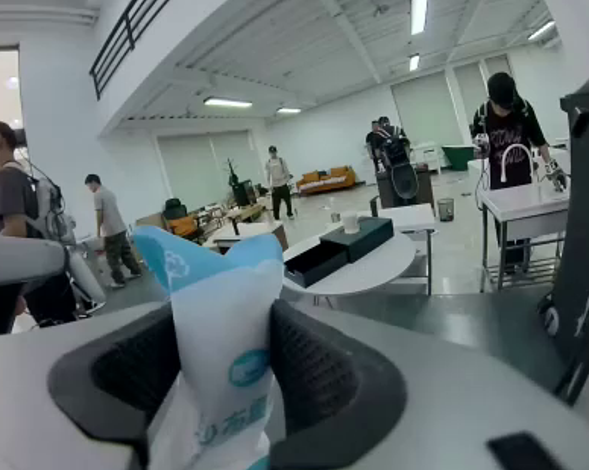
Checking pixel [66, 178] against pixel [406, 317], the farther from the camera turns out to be pixel [66, 178].
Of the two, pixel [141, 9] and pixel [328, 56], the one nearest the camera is pixel [141, 9].
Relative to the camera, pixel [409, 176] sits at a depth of 10 feet.
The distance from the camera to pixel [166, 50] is 5 feet.
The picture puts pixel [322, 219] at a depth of 16 feet.
